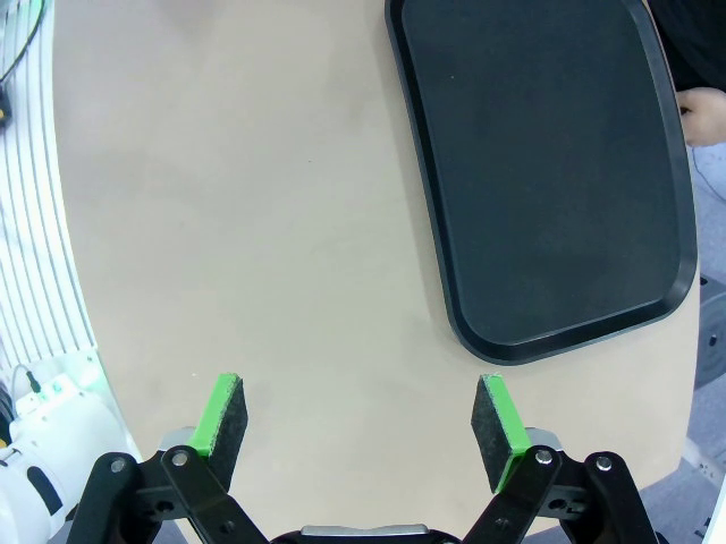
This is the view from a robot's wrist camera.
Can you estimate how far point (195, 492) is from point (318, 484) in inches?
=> ~12.4 in.
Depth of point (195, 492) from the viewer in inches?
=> ~3.0 in.
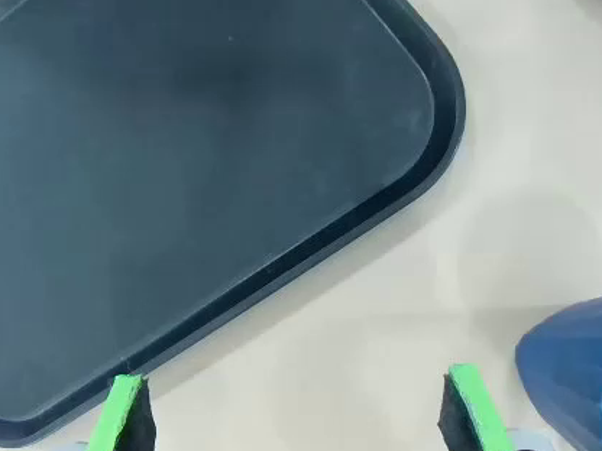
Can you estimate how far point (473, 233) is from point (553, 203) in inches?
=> ~1.8 in.
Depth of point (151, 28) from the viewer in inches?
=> ~11.1 in.
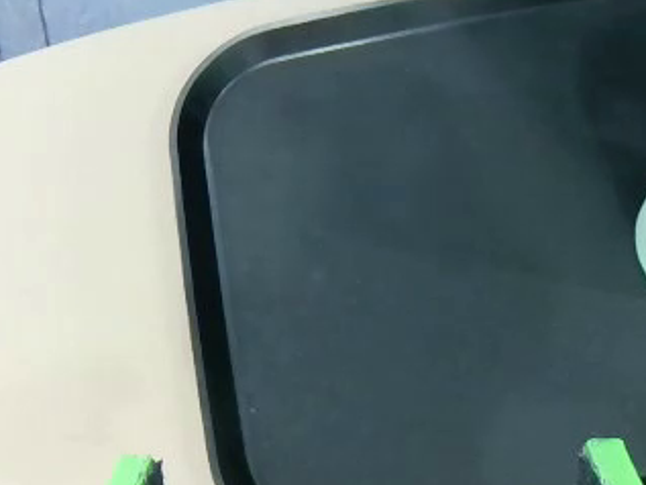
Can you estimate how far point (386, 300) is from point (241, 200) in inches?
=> ~3.4 in.
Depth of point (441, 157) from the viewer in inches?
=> ~13.7 in.
